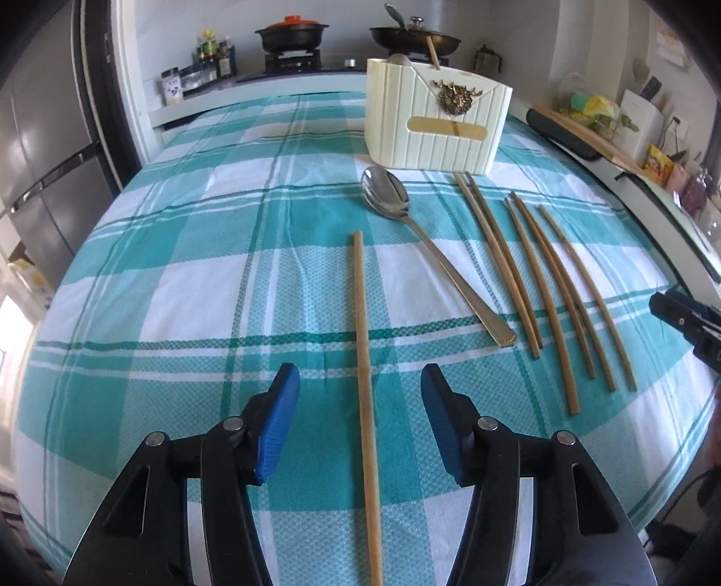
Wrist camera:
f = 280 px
* **the spot at (208, 269) to the spot at (379, 374) straight line (cm):** 14.9
* **depth to the spot at (208, 269) (cm):** 19.3
* **the spot at (497, 107)/the spot at (567, 139) closer to camera:** spot at (497, 107)
* **closest between the spot at (363, 238) and the spot at (548, 124):** spot at (363, 238)
* **estimated 3D distance, the spot at (548, 124) to the spot at (497, 107) (cm):** 43.5
* **estimated depth of the spot at (398, 460) (cm):** 11.9
